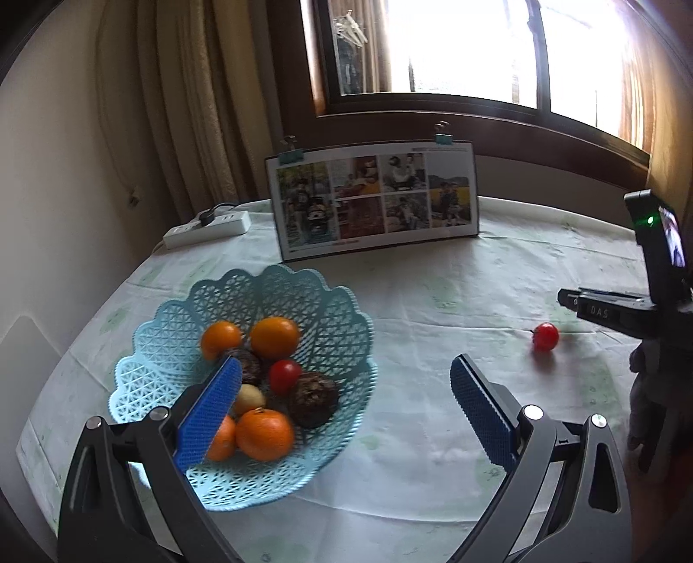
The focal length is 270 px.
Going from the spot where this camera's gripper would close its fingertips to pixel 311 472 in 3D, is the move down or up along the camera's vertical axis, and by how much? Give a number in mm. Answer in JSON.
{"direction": "down", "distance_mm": 60}

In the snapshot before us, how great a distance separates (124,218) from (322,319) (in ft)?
2.473

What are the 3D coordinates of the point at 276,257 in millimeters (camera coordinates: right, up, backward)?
(-96, 38, -373)

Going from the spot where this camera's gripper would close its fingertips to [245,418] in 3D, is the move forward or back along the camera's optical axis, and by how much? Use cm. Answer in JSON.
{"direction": "forward", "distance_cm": 1.9}

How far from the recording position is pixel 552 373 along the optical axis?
6.93 inches

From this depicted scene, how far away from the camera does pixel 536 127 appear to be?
50.5 cm

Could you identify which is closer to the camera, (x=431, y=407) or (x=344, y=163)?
(x=431, y=407)

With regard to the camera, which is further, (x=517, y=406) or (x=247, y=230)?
(x=247, y=230)

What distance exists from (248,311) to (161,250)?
0.355 metres

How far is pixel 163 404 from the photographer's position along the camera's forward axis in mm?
174

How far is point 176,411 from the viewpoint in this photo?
66 mm

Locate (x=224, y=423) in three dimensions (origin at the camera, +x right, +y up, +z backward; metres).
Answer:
(-0.082, -0.096, -0.151)

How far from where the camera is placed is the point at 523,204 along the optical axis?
396mm

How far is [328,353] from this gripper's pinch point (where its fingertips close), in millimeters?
84

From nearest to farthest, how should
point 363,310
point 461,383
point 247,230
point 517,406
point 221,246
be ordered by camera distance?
point 517,406 → point 461,383 → point 363,310 → point 221,246 → point 247,230

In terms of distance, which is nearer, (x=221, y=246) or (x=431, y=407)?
(x=431, y=407)

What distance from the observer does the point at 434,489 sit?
0.422 feet

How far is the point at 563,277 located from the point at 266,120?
792mm

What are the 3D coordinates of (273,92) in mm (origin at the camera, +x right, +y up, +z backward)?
(-211, 573, -625)

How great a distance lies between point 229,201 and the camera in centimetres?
69.6

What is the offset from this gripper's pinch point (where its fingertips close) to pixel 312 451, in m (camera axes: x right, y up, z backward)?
(-0.019, -0.069, -0.010)

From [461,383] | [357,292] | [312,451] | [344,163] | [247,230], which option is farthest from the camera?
[247,230]

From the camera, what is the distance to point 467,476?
0.427ft

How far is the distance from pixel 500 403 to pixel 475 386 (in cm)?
1.4

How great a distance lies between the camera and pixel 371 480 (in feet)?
0.462

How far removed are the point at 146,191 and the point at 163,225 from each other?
5.31 inches

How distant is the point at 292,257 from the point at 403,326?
18.4 centimetres
